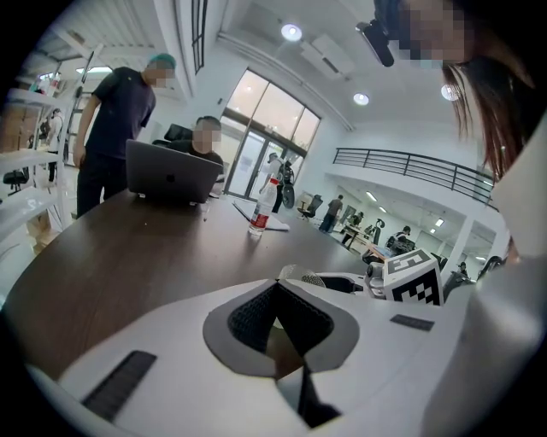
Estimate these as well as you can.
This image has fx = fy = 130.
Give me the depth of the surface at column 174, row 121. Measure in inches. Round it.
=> 100 inches.
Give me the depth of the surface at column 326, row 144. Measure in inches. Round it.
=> 199 inches.
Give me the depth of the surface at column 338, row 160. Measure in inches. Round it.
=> 205 inches.
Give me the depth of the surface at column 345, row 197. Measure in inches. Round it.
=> 261 inches.
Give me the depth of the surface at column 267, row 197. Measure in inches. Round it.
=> 18 inches.
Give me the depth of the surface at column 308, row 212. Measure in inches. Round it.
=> 168 inches.
